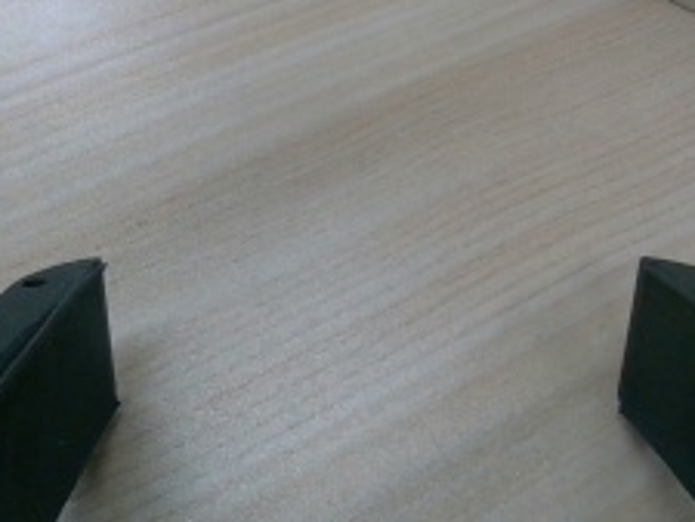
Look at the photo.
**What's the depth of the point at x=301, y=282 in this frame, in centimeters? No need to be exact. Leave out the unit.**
11

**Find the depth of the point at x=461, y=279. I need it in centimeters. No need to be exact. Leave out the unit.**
12

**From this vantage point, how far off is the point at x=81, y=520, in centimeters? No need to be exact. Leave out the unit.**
9

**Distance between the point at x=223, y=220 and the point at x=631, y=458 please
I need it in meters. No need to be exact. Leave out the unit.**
0.08

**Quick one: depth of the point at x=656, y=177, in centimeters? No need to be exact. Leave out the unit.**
13

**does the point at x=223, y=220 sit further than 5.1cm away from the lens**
yes

